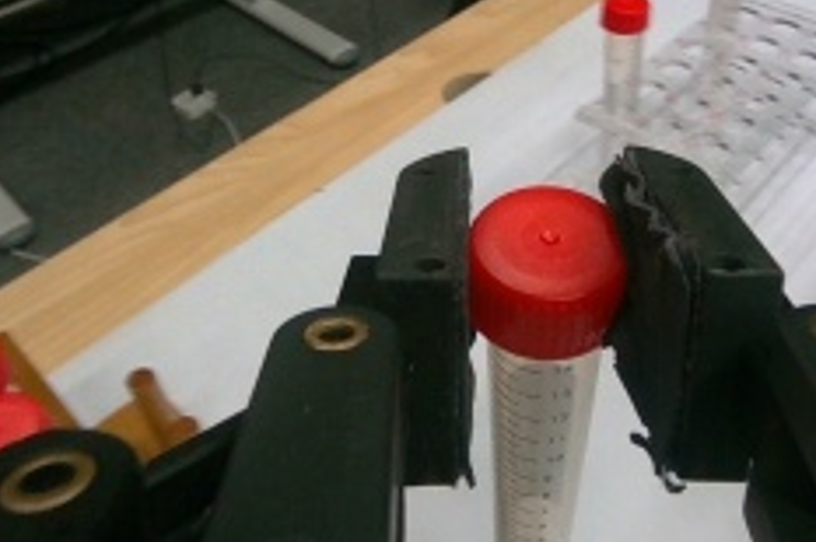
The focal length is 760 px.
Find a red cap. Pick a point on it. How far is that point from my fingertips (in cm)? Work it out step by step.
Where the fingertips would meet: at (537, 240), depth ~ 11.4 cm
Red cap: at (548, 274), depth ~ 8.7 cm
Forward = object depth - fingertip depth = 8.7 - 11.4 = -2.7 cm
Right of the fingertips ~ -0.1 cm
Down from the fingertips ~ 0.2 cm
Total distance = sqrt(forward**2 + right**2 + down**2) = sqrt((-2.7)**2 + (-0.1)**2 + 0.2**2) = 2.7 cm
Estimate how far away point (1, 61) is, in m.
1.76
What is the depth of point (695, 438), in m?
0.08
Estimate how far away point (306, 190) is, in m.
0.47
